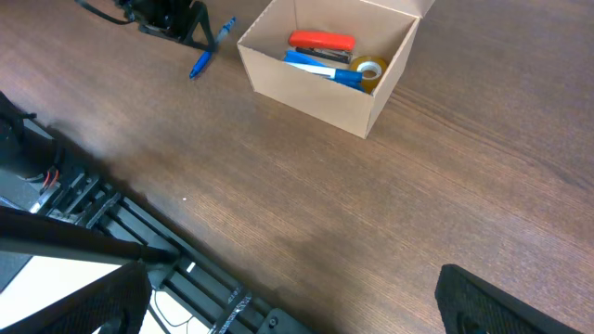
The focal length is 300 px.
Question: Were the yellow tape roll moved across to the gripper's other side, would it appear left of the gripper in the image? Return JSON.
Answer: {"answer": "yes"}

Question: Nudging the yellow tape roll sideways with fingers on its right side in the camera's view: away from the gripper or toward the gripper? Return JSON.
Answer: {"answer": "toward the gripper"}

